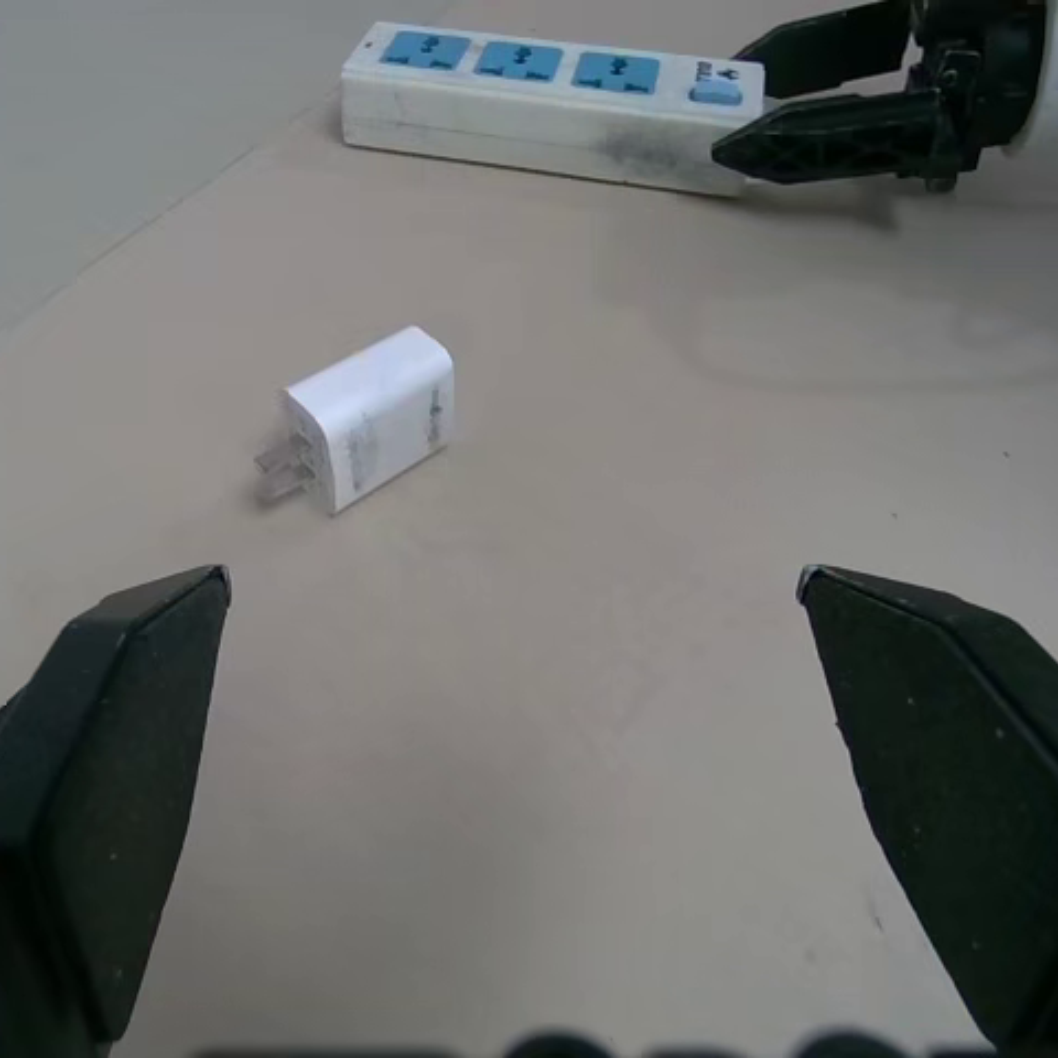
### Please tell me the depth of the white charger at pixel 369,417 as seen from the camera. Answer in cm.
23.1 centimetres

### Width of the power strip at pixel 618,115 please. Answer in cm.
5.5 centimetres

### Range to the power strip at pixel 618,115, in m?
0.336 metres

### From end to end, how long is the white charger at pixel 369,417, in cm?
6.3 centimetres

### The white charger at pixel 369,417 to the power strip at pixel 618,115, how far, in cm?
19.1 centimetres

